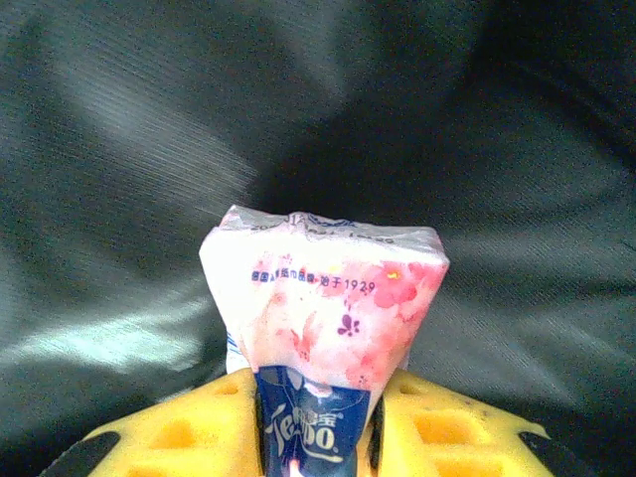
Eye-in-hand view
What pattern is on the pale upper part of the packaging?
Pink flowers
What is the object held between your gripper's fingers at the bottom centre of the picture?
It is a small pack of Tempo tissues.
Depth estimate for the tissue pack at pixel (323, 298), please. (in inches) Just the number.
2.8
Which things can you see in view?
I can see a tissue pack, my two yellow gripper fingers and a dark, shiny, wrinkled surface behind them.
